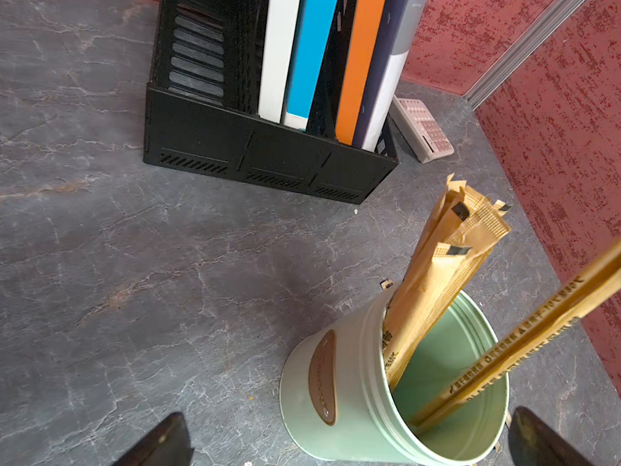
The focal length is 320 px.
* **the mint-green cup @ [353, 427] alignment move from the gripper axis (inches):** right: 0.1; down: 3.9
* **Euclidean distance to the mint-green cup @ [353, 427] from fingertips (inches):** 4.7
